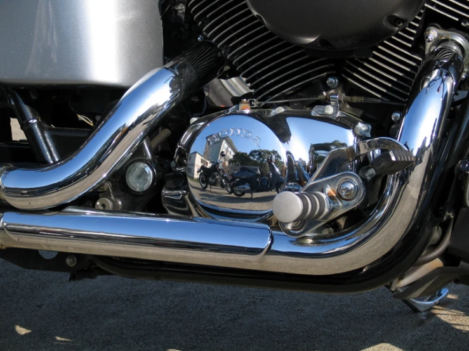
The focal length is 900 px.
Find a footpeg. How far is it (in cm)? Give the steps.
Pixel: (318, 203)
Edges: (278, 219), (362, 184)
Size in the image = √((362 - 278)² + (219 - 184)²) = 91 px
Actual size ≈ 11.7 cm
Depth = focal length × actual size / size in the image = 900 × 11.7 / 91 = 115.7 cm
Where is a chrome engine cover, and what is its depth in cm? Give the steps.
Pixel: (245, 147)
Edges: (163, 191), (357, 119)
Size in the image = √((357 - 163)² + (191 - 119)²) = 207 px
Actual size ≈ 28.3 cm
Depth = focal length × actual size / size in the image = 900 × 28.3 / 207 = 123.0 cm
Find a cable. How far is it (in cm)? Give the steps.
Pixel: (327, 99)
Edges: (251, 102), (402, 102)
Size in the image = 402 - 251 = 151 px
Actual size ≈ 21.1 cm
Depth = focal length × actual size / size in the image = 900 × 21.1 / 151 = 125.8 cm
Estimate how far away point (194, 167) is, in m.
1.27
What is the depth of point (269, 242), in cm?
118.6
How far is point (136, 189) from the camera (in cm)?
136.5
